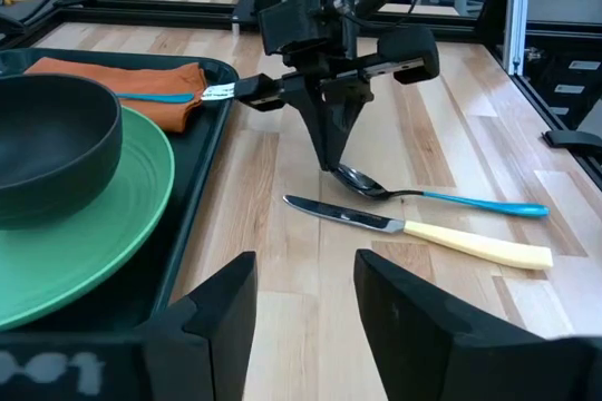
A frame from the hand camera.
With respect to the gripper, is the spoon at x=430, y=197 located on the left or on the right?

right

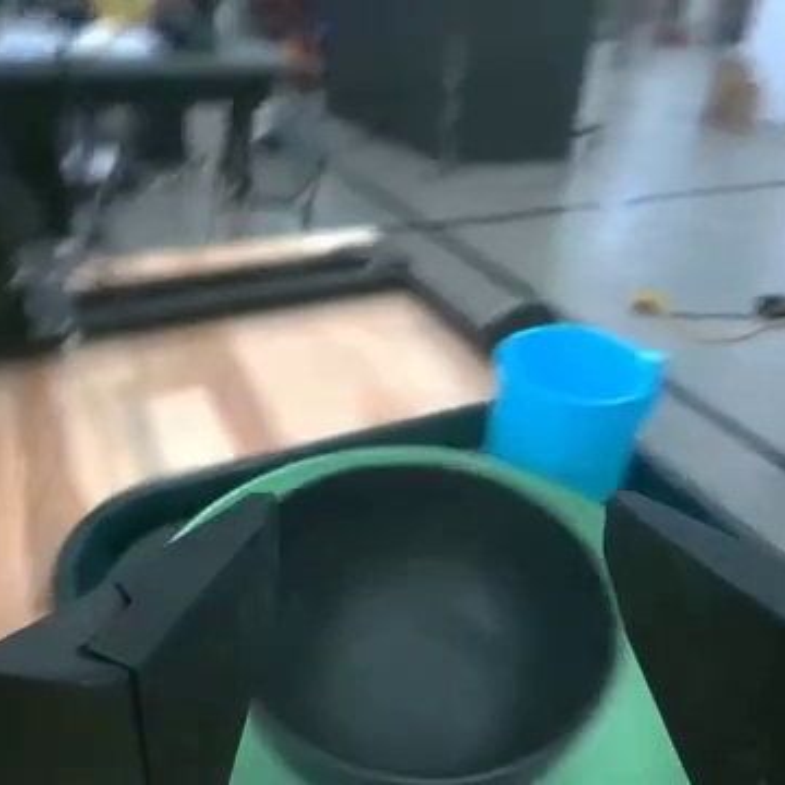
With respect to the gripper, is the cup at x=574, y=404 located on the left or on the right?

right

